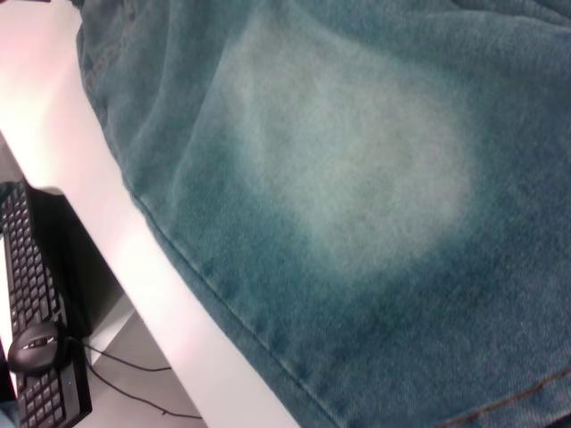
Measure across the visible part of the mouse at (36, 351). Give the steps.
Real size ≈ 6.8 cm
Edge pixels: (31, 326), (41, 373)
Apparent size = √((41 - 31)² + (373 - 326)²) = 48 px
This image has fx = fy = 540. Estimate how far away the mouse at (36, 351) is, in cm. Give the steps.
Distance from the camera = focal length · real size / apparent size = 540 · 6.8 / 48 = 76.5 cm
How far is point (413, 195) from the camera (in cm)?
23.3
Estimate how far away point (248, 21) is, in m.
0.33
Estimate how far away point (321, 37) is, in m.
0.29
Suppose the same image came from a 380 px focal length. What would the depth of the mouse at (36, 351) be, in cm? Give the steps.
Distance from the camera = focal length · real size / apparent size = 380 · 6.8 / 48 = 53.8 cm
